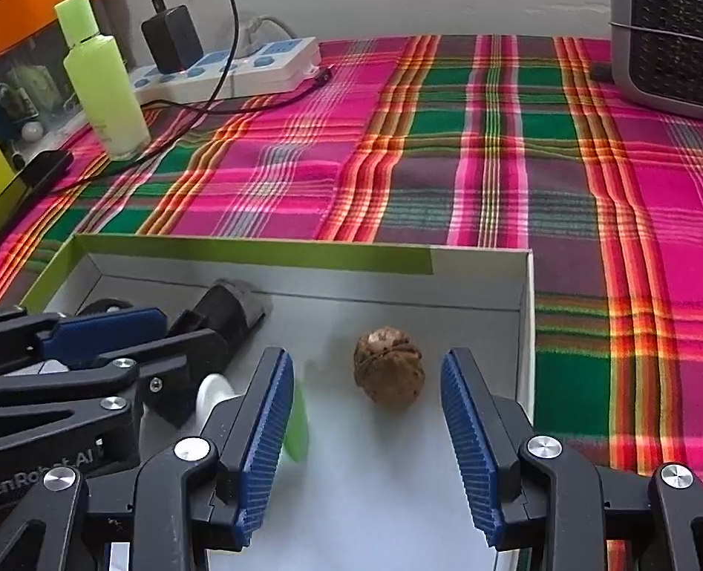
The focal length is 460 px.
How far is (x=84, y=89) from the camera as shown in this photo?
30.6 cm

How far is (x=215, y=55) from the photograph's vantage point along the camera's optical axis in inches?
16.81

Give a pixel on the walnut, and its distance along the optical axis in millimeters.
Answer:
[390, 366], 145 millimeters

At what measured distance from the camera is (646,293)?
6.61 inches

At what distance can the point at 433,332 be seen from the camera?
0.181 m

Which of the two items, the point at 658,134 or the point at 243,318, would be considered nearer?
the point at 243,318

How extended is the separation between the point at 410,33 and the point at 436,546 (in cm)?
51.4

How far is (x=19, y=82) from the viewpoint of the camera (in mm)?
440

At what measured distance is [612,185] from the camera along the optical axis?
8.48 inches

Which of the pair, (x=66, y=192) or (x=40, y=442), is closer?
(x=40, y=442)

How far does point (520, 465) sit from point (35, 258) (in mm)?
350

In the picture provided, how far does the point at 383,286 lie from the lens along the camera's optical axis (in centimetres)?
18.7

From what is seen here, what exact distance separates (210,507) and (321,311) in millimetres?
131

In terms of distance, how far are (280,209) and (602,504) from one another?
0.227 metres

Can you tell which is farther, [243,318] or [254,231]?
[254,231]

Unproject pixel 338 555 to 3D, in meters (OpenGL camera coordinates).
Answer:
(-0.005, -0.089, -0.132)

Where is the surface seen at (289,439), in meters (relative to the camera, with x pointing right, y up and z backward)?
(-0.021, -0.053, -0.150)

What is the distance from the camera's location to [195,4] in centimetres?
50.5
